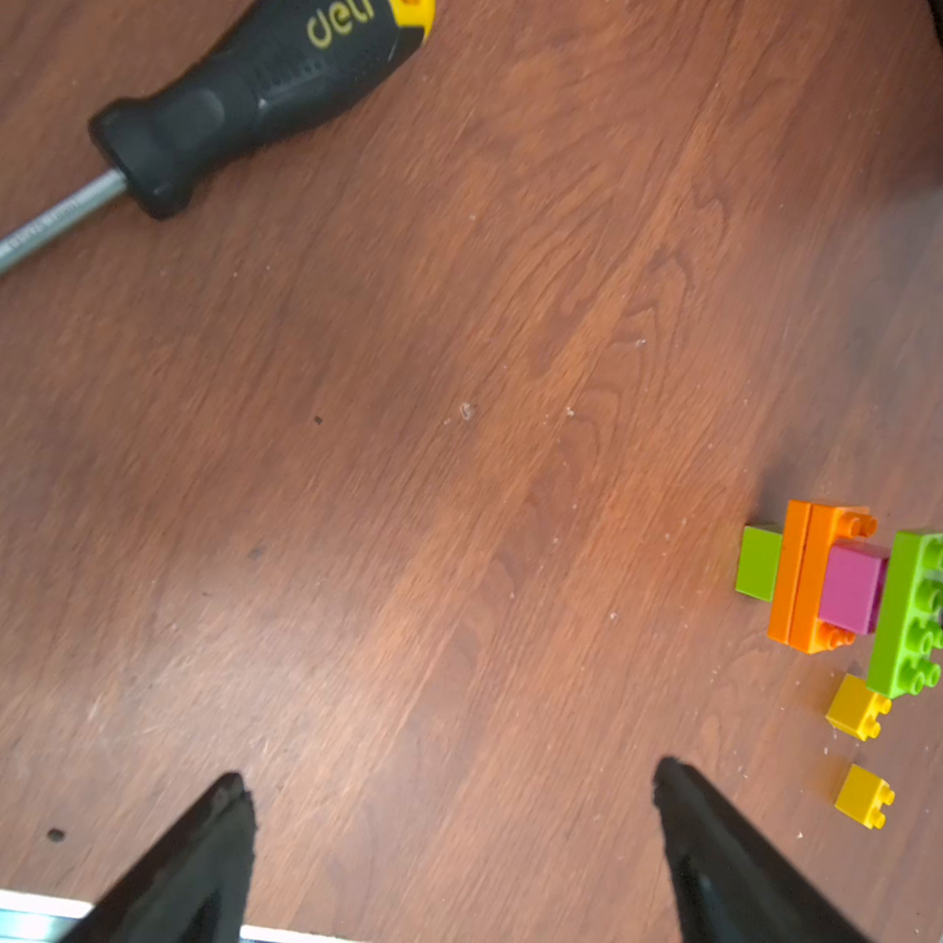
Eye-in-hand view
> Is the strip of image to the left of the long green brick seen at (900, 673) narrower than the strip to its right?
No.
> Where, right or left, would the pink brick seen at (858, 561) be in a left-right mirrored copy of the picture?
Left.
